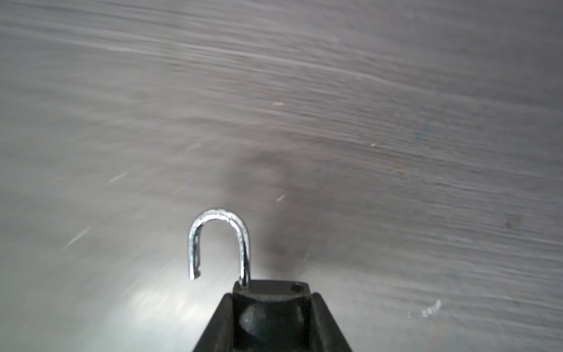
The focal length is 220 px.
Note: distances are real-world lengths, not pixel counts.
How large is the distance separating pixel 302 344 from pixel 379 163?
8.9cm

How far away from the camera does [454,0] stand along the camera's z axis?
118mm

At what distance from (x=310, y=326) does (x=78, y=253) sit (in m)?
0.133

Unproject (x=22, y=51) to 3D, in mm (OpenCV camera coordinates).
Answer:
(-141, -64, 113)

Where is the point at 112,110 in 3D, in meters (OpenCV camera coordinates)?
(-0.093, -0.034, 0.116)

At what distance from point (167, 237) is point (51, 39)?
0.118 metres

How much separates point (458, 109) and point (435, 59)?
1.08 inches

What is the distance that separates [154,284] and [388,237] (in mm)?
135

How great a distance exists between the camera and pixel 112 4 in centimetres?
11.3

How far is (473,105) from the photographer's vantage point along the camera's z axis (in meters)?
0.121

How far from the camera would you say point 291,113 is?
0.119m

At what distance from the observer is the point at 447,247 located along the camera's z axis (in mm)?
125

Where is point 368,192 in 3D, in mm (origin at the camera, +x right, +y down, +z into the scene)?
(47, 9, 122)

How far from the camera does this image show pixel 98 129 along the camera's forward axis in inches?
4.58

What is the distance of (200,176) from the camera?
0.391 feet

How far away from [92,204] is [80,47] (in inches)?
3.16

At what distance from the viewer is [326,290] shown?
0.408 feet

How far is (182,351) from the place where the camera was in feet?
0.408
